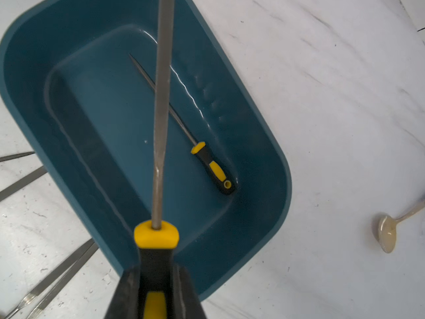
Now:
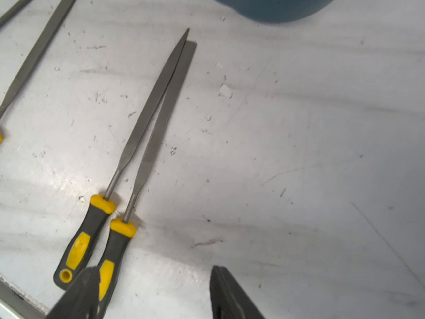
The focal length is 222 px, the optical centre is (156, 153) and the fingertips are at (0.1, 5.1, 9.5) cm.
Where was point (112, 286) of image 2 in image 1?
out of view
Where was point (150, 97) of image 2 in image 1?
[62, 264]
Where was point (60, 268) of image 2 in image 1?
out of view
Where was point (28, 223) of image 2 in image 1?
out of view
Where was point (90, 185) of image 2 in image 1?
out of view
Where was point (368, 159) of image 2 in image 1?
out of view
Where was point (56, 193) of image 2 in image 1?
out of view
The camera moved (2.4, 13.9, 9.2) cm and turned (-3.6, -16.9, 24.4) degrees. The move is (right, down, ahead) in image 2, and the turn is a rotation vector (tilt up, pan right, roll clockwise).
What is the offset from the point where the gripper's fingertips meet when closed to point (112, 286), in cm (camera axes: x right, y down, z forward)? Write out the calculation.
Same point in image 1: out of view, so can't triangulate
Estimated depth ≈ 13.9 cm
Right of the camera ≈ -2.7 cm
Down from the camera ≈ 7.8 cm
Offset = (right, down, depth) − fingertips = (-2.7, 7.8, 13.9) − (0.1, 5.1, 9.5) = (-2.8, 2.7, 4.4) cm
If I closed now, would that point be between the fingertips? no
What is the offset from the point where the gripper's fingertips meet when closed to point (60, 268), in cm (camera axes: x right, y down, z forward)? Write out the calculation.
Same point in image 1: out of view, so can't triangulate
Estimated depth ≈ 14.1 cm
Right of the camera ≈ -6.1 cm
Down from the camera ≈ 6.8 cm
Offset = (right, down, depth) − fingertips = (-6.1, 6.8, 14.1) − (0.1, 5.1, 9.5) = (-6.2, 1.7, 4.6) cm
If I closed now, would that point be between the fingertips? no
